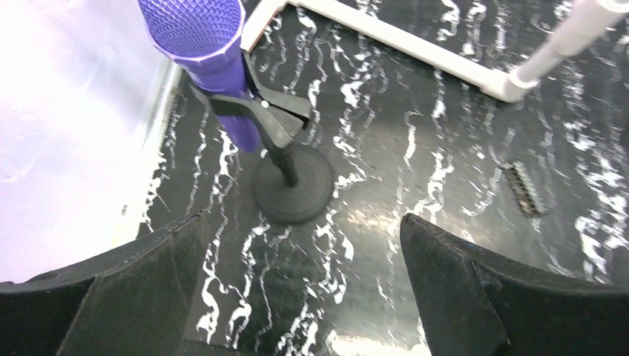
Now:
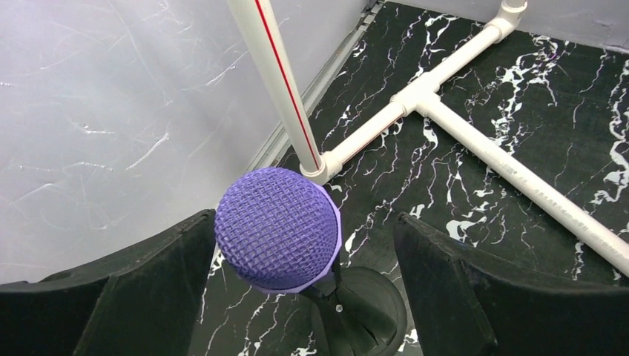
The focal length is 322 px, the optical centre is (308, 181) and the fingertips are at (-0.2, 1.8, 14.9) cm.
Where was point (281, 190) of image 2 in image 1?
out of view
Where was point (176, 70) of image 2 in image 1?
out of view
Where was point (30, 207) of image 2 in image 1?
out of view
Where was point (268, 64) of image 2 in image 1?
out of view
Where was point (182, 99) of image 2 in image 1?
[48, 24]
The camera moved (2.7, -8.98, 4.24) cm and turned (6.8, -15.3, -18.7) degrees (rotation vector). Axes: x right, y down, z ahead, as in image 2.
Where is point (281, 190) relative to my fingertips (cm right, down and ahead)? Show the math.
In image 1: out of view, so can't triangulate
Depth by eye: about 11.2 cm
Right of the camera = (x - centre x) * depth / focal length = (281 - 308) * 11.2 / 322 = -0.9 cm
Down from the camera = (y - centre y) * depth / focal length = (190 - 181) * 11.2 / 322 = 0.3 cm
From the fingertips = (right, down, depth) - fingertips = (-0.9, 0.3, 11.2) - (-0.2, 1.8, 14.9) = (-0.7, -1.5, -3.7) cm
Between the fingers? no
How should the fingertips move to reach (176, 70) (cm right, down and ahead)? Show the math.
In image 1: out of view, so can't triangulate
Depth by eye: about 33.0 cm
Right of the camera: about -13.7 cm
Down from the camera: about -11.4 cm
From the fingertips = (right, down, depth) - fingertips = (-13.7, -11.4, 33.0) - (-0.2, 1.8, 14.9) = (-13.5, -13.2, 18.1) cm
Between the fingers? no
